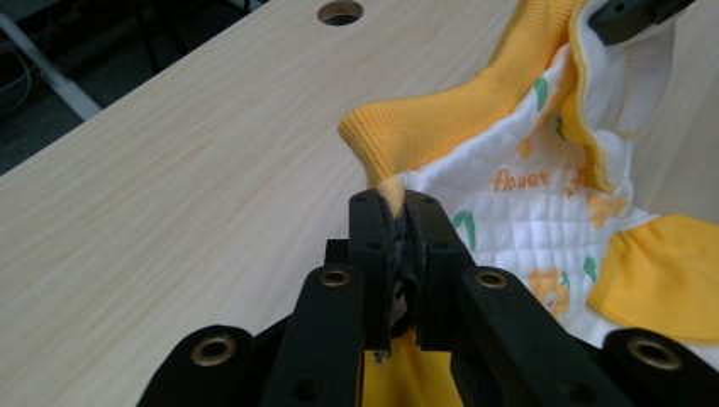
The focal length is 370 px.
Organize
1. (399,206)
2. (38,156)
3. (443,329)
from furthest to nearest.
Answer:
1. (38,156)
2. (399,206)
3. (443,329)

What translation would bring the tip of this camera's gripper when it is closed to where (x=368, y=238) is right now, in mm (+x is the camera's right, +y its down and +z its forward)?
(-8, 0, -31)

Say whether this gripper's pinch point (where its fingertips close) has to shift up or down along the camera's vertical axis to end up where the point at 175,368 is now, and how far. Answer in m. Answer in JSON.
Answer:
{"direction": "down", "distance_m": 0.017}

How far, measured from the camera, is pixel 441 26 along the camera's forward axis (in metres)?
0.370

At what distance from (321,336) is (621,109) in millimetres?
178

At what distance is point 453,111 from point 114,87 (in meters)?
1.619

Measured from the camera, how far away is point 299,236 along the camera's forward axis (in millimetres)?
254

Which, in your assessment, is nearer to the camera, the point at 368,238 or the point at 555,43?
the point at 368,238

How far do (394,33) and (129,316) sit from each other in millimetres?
332

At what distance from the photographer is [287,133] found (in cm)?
30.6

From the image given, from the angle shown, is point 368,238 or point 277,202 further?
point 277,202

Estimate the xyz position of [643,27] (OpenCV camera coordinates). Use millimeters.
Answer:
(95, -59, 123)

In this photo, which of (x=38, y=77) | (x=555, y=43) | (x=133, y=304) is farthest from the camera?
(x=38, y=77)

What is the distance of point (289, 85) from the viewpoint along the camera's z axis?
33.7cm

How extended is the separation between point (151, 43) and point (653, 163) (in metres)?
1.671

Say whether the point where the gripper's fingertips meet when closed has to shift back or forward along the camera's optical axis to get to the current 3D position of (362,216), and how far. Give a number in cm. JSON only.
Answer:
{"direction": "back", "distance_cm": 2.2}

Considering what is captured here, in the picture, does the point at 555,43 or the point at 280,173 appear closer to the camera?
the point at 555,43

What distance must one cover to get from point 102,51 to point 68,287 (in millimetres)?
1643

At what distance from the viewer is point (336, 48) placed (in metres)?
0.361

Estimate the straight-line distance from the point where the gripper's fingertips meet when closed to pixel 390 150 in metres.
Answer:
0.026

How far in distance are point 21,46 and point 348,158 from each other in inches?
58.41

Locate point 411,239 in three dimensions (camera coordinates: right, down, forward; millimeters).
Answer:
(13, 9, 92)

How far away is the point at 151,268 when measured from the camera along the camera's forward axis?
0.816ft

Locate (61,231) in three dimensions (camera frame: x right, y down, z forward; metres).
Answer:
(-0.220, 0.020, 0.269)

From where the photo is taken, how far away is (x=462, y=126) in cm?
11.0

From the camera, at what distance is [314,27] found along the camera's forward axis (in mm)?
383

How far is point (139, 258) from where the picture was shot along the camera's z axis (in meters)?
0.253
